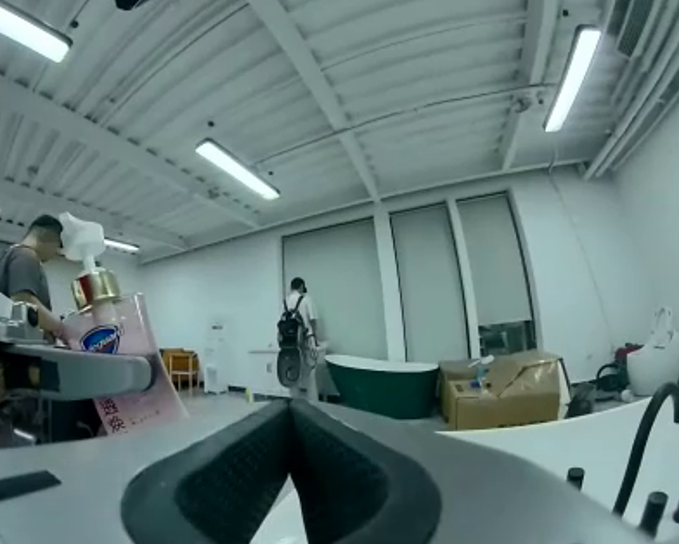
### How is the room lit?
By long, bright ceiling lights.

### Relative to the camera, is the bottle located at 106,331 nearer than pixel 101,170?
yes

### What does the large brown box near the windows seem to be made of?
It seems to be made of cardboard.

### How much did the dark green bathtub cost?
I can't tell from the photo how much the bathtub cost.

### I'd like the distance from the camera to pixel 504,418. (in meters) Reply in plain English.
Roughly 1.61 metres from the viewpoint.

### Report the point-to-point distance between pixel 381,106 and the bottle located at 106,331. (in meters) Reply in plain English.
approx 2.74 metres

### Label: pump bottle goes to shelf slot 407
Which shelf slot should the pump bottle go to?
The pump bottle should go to shelf slot 407.

